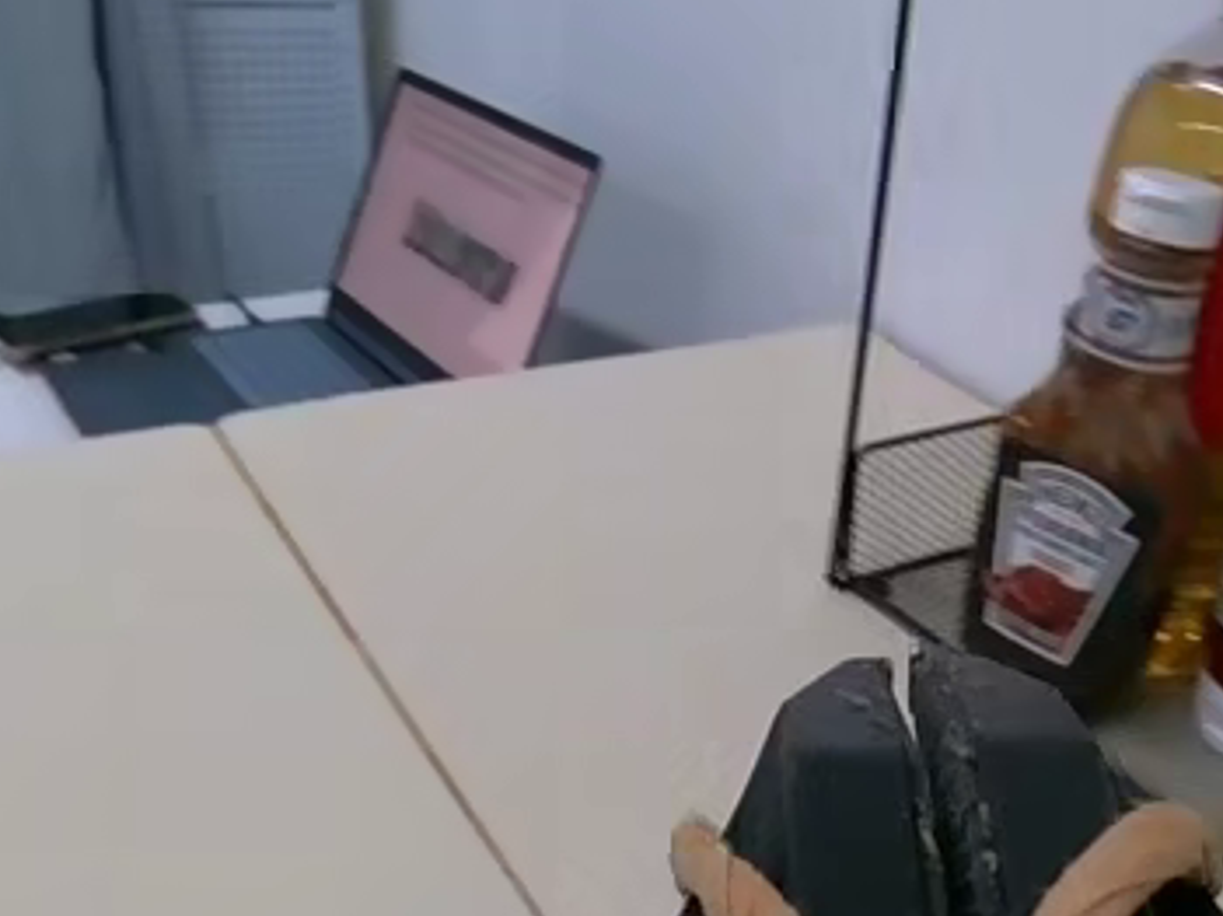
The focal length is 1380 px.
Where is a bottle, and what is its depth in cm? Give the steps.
Location: (1098, 484)
Edge pixels: (1009, 413), (1199, 456)
Span in pixels = sqrt((1199 - 1009)**2 + (456 - 413)**2) = 195 px
Physical span ~ 7.1 cm
Distance = focal length * physical span / span in pixels = 1380 * 7.1 / 195 = 50.2 cm
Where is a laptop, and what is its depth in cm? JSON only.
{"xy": [476, 197], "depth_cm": 114.9}
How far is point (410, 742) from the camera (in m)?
0.50
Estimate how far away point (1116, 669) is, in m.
0.52
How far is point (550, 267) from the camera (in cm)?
103.1
